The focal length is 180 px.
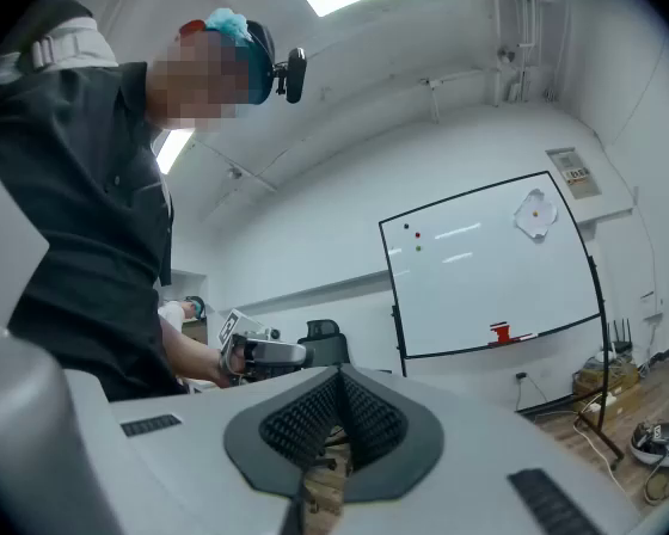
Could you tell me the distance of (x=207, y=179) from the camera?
204.8 centimetres

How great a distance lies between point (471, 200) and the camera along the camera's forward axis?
0.898 metres

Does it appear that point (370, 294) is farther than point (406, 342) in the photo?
Yes

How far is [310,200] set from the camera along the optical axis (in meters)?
2.147

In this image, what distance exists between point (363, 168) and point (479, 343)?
1903 millimetres

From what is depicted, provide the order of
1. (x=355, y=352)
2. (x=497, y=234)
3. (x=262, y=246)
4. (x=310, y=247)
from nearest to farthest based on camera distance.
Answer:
(x=497, y=234), (x=355, y=352), (x=310, y=247), (x=262, y=246)

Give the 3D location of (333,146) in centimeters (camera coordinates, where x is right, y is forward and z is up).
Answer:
(-2.0, 195.7, 144.7)

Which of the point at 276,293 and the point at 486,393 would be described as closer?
the point at 486,393

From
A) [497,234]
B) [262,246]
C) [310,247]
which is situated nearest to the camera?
[497,234]

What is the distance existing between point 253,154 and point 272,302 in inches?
71.94

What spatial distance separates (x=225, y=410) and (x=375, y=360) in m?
1.691

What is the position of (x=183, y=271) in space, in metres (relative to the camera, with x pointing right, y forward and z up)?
(-2.462, 2.497, -0.035)

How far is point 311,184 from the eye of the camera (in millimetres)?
2195

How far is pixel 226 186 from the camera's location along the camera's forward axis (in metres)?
2.260

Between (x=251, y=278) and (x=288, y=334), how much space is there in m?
0.974

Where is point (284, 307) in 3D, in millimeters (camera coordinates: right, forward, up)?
(-613, 2159, -488)

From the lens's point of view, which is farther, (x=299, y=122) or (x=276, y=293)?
(x=276, y=293)

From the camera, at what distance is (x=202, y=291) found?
2.891 m

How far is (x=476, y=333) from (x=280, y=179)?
2.698 metres

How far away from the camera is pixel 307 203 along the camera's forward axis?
2.152 metres

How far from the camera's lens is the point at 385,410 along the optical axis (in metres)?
0.065

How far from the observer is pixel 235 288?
260.6 cm

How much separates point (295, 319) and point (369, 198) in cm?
155.2
